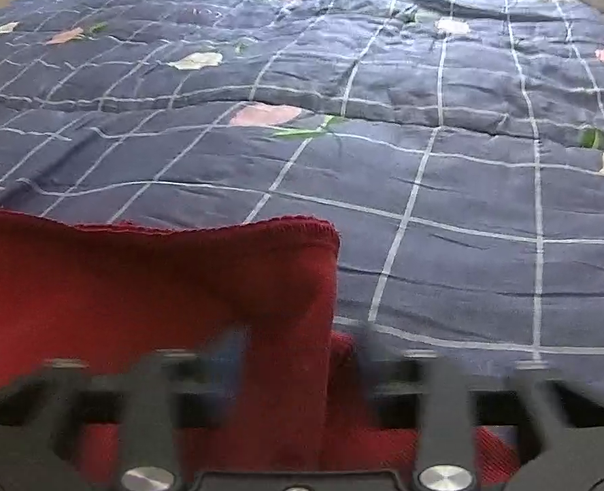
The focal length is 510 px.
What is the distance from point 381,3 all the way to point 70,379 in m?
0.539

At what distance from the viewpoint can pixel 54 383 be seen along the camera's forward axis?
0.083 metres

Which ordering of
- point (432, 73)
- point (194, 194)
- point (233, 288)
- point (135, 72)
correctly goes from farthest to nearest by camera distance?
point (135, 72)
point (432, 73)
point (194, 194)
point (233, 288)

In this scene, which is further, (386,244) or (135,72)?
(135,72)

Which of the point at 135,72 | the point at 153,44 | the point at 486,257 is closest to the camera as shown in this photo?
the point at 486,257

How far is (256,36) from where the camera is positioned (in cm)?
47.4

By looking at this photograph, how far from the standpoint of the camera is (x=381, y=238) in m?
0.233

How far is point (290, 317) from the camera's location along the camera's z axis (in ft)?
0.512

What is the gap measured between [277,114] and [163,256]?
183mm

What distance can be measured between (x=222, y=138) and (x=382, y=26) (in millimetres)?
259

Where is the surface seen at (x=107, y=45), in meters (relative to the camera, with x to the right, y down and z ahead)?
(-0.208, -0.210, 0.482)

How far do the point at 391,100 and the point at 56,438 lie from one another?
1.067 ft

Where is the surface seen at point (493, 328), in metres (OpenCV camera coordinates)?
(0.077, 0.034, 0.193)

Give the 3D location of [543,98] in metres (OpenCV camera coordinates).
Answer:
(0.185, -0.109, 0.344)

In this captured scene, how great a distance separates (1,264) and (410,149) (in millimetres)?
227

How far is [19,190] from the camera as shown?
0.284m

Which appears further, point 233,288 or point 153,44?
point 153,44

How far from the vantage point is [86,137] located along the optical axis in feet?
1.090

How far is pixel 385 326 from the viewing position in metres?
0.196

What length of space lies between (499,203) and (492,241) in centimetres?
3.2

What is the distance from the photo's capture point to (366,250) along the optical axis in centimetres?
22.7

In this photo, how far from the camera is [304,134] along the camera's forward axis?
0.303 meters

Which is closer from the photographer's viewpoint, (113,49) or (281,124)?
(281,124)
